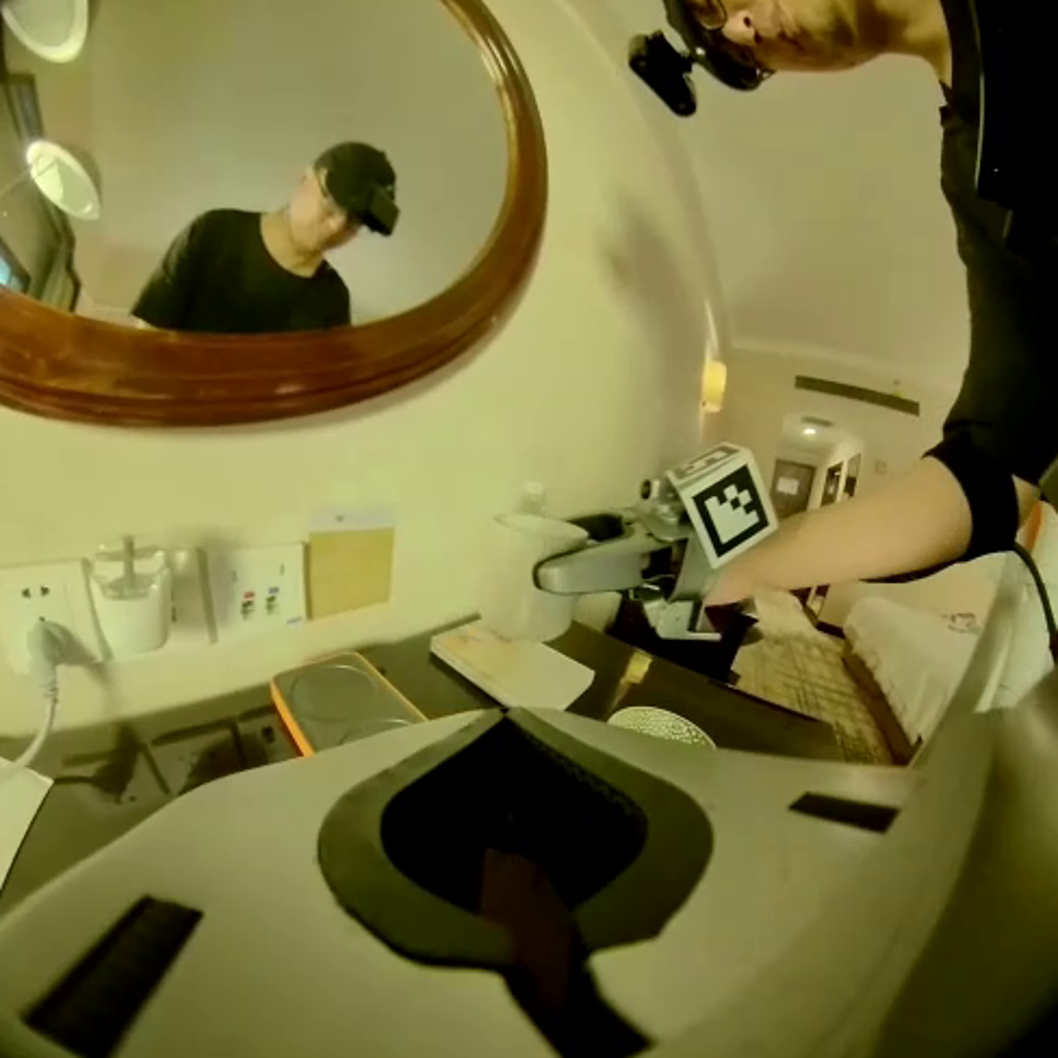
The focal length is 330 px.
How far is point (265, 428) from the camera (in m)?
0.237
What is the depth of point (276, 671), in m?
0.288
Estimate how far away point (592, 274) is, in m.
0.546
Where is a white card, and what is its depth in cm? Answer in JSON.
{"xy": [512, 668], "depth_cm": 36.5}
